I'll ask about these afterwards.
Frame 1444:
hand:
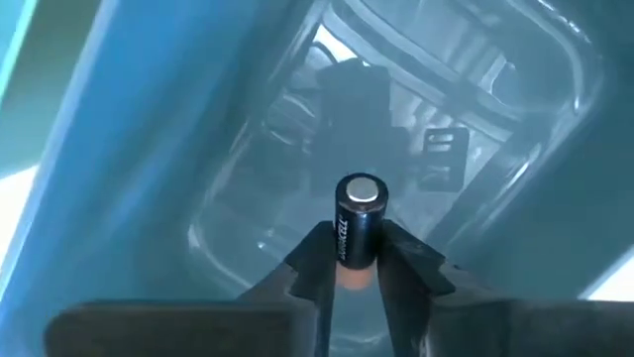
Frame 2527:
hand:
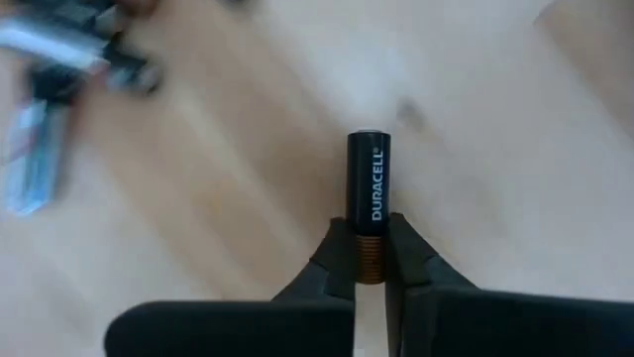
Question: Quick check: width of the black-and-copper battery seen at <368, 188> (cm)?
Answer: 1.3 cm

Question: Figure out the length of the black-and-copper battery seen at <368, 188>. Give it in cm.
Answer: 4.4 cm

